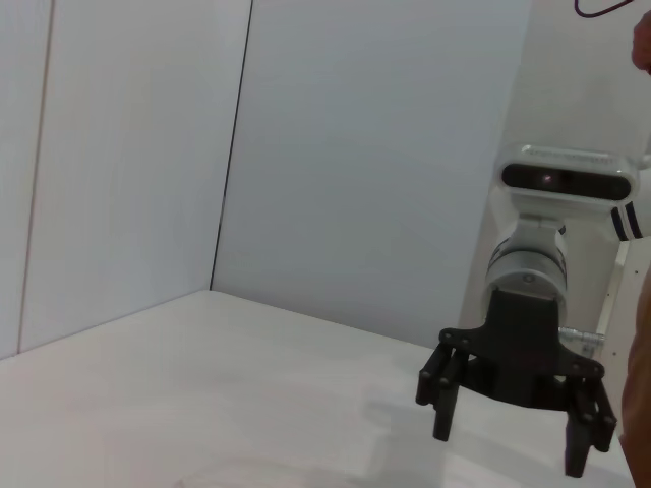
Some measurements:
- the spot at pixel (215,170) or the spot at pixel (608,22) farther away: the spot at pixel (608,22)
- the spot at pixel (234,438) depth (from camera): 53 cm
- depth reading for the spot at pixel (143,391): 59 cm
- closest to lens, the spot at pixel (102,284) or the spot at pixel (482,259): the spot at pixel (102,284)
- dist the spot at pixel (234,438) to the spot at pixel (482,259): 49 cm
